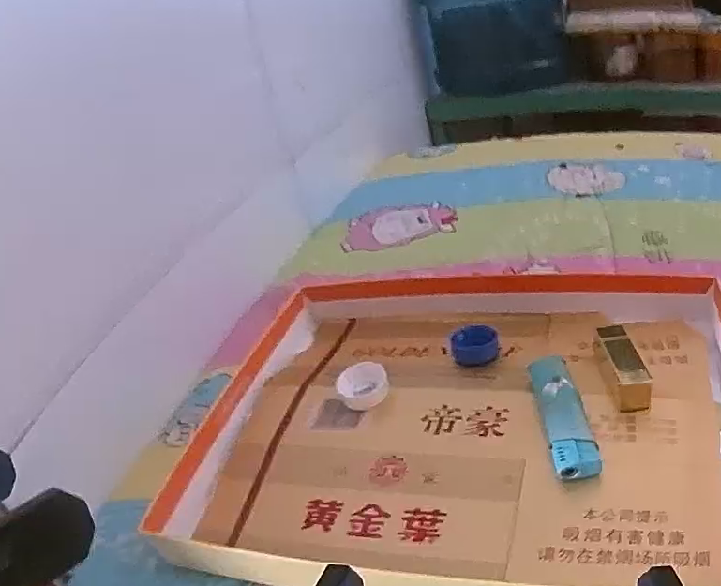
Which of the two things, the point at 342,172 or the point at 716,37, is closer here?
the point at 342,172

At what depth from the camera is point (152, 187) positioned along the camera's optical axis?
43.3 centimetres

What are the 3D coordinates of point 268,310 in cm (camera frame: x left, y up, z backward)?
(8.1, -1.3, -50.9)

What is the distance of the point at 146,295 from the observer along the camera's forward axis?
422 millimetres

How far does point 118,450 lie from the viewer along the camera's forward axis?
37.7cm

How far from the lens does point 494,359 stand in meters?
0.352

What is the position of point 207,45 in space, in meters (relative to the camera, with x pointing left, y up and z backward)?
(0.150, 0.231, -0.490)

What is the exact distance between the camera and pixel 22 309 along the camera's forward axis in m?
0.320

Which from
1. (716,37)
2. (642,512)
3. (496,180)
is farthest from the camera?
(716,37)

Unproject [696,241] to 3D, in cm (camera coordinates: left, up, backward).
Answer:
(-27.2, 5.4, -42.4)

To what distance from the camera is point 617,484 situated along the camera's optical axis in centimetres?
24.4

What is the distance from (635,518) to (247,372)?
0.254 meters

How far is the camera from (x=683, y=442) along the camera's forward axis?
252 mm

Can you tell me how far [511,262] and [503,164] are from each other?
0.855ft

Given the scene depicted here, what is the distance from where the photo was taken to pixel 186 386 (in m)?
0.449

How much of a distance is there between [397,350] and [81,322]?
0.724 feet

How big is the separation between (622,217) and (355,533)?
37.6cm

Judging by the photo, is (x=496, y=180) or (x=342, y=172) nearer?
(x=496, y=180)

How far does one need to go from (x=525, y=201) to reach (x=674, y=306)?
25.0 cm

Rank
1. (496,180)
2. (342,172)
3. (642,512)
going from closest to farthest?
1. (642,512)
2. (496,180)
3. (342,172)

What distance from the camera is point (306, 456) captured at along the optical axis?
0.321 m

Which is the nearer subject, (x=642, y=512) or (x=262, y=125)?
(x=642, y=512)

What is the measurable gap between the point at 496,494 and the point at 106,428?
269 millimetres
